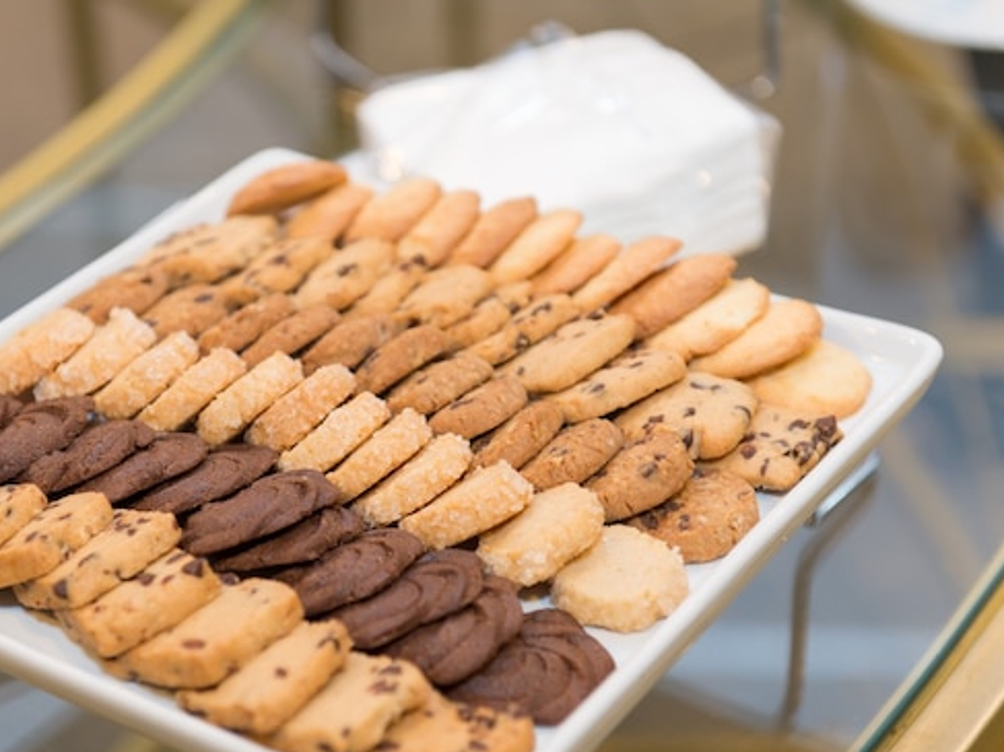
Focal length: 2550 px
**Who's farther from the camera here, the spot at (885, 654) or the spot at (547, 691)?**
Ranking the spot at (885, 654) and the spot at (547, 691) by depth, the farther comes out as the spot at (885, 654).

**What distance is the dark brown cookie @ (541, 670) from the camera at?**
The dark brown cookie @ (541, 670) appears at a camera distance of 71.8 centimetres.

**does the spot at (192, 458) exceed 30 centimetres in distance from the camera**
Yes

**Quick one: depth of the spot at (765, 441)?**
The depth of the spot at (765, 441) is 81.4 centimetres.

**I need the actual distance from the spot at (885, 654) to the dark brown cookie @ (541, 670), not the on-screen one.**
Going straight from the spot at (885, 654) to the dark brown cookie @ (541, 670) covers 16.0 centimetres.

